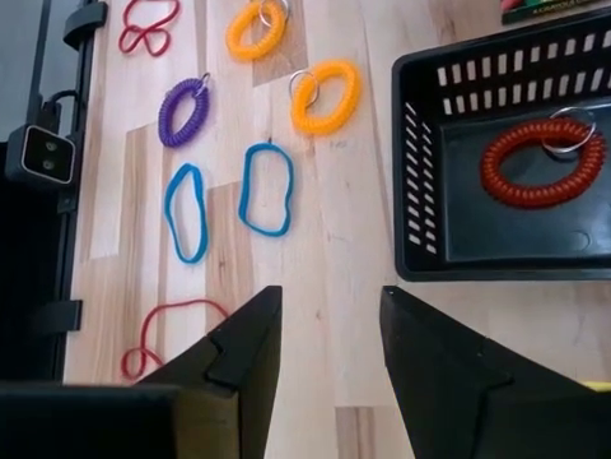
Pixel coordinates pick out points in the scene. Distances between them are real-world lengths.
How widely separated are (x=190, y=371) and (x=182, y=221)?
0.264 m

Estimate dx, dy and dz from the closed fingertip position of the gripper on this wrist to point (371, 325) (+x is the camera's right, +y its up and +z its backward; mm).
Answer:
(30, -36, -127)

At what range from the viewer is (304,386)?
243 mm

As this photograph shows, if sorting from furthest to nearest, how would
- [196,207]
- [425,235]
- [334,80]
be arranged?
1. [196,207]
2. [334,80]
3. [425,235]

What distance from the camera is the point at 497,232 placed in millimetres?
219

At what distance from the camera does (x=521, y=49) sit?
0.631 feet

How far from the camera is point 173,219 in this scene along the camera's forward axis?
12.43 inches

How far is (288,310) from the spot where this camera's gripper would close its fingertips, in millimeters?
154

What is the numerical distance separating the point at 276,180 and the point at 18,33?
106.80 inches

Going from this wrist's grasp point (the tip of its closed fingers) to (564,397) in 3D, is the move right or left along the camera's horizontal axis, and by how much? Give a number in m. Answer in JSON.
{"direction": "right", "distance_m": 0.020}

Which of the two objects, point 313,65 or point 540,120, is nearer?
point 540,120

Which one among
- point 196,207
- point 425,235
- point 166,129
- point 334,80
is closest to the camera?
point 425,235

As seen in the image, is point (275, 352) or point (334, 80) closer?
point (275, 352)

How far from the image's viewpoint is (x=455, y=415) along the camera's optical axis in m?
0.066

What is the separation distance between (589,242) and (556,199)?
0.025 meters

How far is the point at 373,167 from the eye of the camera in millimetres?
259

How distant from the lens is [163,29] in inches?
14.72

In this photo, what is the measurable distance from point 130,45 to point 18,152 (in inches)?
5.71

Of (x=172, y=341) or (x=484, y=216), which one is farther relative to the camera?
(x=172, y=341)

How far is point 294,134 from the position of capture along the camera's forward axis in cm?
28.9

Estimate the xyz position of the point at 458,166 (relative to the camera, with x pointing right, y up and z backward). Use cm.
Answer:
(8.6, 3.6, -23.5)

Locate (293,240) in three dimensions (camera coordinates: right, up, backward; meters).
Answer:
(-0.008, -0.007, -0.269)

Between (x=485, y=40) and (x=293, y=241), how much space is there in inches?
6.01

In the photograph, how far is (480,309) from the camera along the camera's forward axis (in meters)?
0.216

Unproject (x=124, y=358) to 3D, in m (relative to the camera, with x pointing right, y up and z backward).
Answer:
(-0.136, -0.097, -0.303)

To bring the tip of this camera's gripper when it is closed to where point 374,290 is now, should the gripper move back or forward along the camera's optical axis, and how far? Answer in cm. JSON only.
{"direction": "forward", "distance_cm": 13.1}

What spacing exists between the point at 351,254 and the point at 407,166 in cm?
7.1
